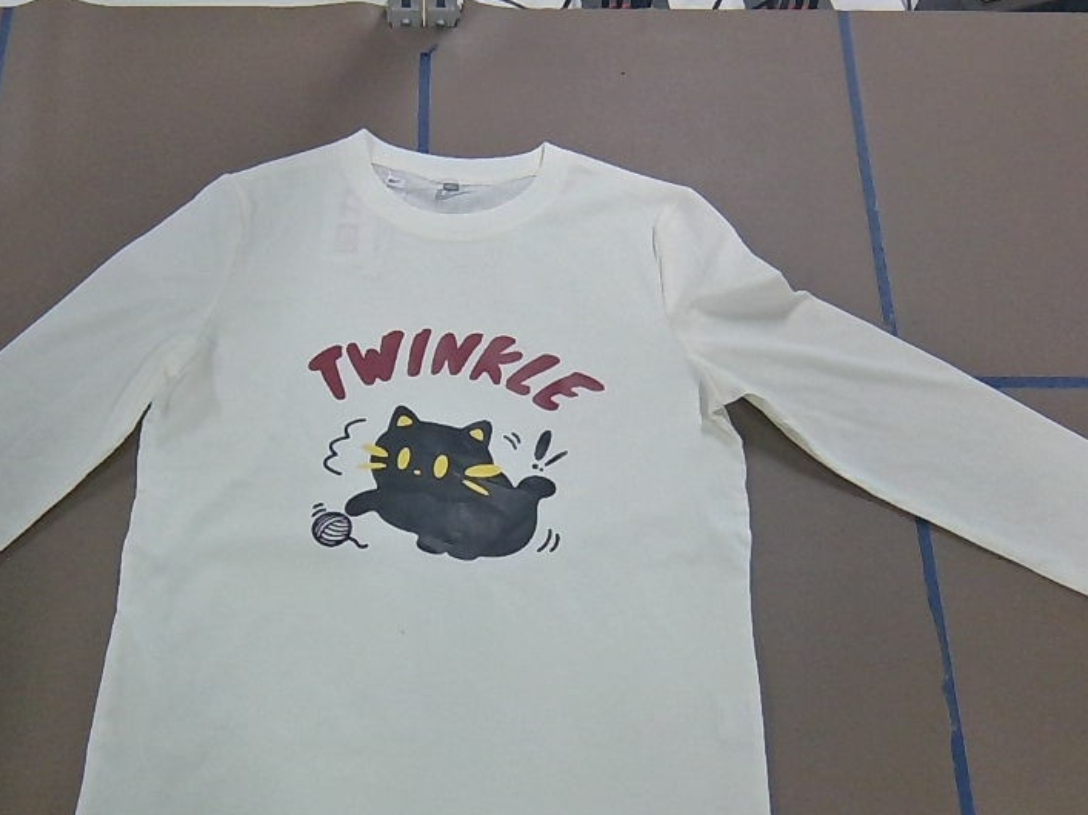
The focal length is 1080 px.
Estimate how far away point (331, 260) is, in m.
0.935
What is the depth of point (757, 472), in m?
0.872
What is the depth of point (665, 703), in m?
0.802
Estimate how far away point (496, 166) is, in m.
0.972
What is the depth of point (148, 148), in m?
0.980
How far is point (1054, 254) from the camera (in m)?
0.947
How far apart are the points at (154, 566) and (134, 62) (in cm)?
51.3
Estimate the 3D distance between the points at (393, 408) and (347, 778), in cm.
29.9
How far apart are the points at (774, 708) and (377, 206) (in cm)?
53.9
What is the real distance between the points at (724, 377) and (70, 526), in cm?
54.1
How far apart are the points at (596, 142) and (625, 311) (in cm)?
17.9
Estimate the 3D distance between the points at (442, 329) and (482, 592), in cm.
23.6
